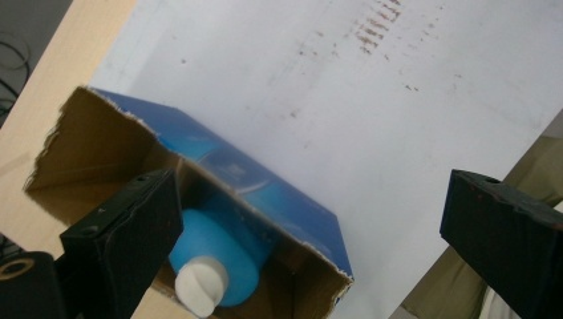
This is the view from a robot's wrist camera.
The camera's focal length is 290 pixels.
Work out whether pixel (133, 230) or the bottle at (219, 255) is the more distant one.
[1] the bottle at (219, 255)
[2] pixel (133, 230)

1

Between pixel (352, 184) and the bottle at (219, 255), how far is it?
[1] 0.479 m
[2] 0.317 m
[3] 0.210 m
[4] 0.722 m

3

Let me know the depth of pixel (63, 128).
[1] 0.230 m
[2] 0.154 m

1

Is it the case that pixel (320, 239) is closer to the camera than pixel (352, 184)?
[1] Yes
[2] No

1

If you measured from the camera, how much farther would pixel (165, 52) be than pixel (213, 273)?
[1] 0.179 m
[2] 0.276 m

1

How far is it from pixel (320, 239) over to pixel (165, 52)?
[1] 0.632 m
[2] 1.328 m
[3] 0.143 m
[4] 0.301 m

4

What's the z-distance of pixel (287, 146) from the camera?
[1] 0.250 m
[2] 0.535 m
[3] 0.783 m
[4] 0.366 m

4

